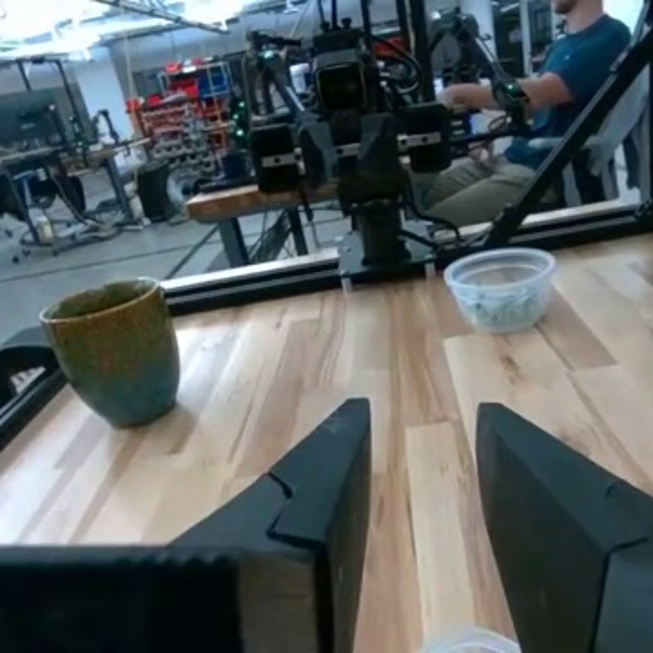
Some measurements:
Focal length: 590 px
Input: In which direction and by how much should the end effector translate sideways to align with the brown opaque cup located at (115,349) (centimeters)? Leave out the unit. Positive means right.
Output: -23
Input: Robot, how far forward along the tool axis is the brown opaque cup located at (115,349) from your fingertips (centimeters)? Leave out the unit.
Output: 35
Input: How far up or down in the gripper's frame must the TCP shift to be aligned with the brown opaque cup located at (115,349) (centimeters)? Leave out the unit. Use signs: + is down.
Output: 12
